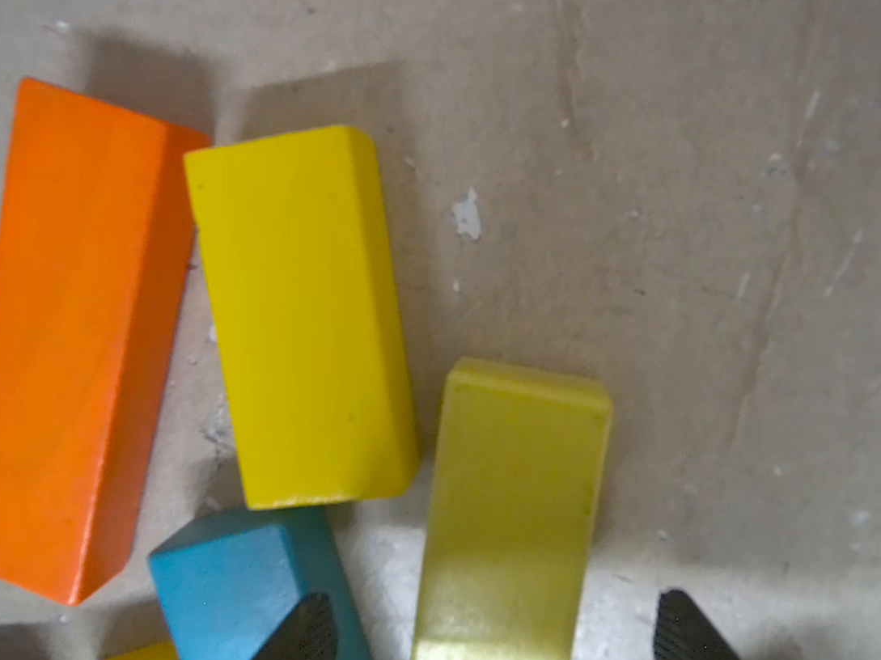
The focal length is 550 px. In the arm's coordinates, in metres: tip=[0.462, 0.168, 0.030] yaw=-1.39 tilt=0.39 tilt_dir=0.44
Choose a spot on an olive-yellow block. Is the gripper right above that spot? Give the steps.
Olive-yellow block: pixel (515, 486)
Spot straight below the gripper: (493, 612)
Gap right in the picture: about 0.004 m
Gap up in the picture: about 0.023 m
Picture right, in the arm's axes = (cos(yaw), sin(yaw)) = (cos(-1.39), sin(-1.39)) = (0.180, -0.984)
Picture up, in the arm's axes = (-sin(yaw), cos(yaw)) = (0.984, 0.180)
Move = gap right * picture right + gap up * picture up = 0.004 * (0.180, -0.984) + 0.023 * (0.984, 0.180) = (0.023, 0.000) m
Goal = tip + move = (0.462, 0.168) + (0.023, 0.000) = (0.485, 0.168) m
Distance to move = sqrt(0.023^2 + 0.000^2) = 0.023 m
Lined up (within 0.02 m)? 0.023 >= 0.02, so no
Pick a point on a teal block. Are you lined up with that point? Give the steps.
Teal block: pixel (237, 587)
Spot straight below the gripper: (493, 612)
Gap right in the picture: about -0.047 m
Gap up in the picture: about 0.003 m
Picture right, in the arm's axes = (cos(yaw), sin(yaw)) = (cos(-1.39), sin(-1.39)) = (0.180, -0.984)
Picture up, in the arm's axes = (-sin(yaw), cos(yaw)) = (0.984, 0.180)
Move = gap right * picture right + gap up * picture up = -0.047 * (0.180, -0.984) + 0.003 * (0.984, 0.180) = (-0.006, 0.047) m
Goal = tip + move = (0.462, 0.168) + (-0.006, 0.047) = (0.456, 0.215) m
Distance to move = sqrt((-0.006)^2 + 0.047^2) = 0.047 m
Lined up (within 0.02 m)? 0.047 >= 0.02, so no
